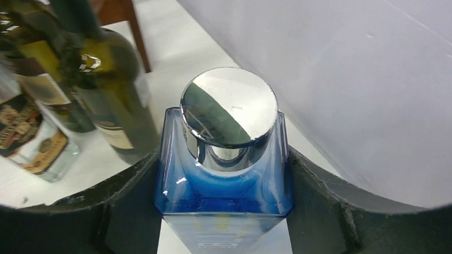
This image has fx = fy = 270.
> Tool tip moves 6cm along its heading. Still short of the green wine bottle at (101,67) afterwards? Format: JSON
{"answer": true}
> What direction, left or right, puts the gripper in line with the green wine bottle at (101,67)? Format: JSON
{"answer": "left"}
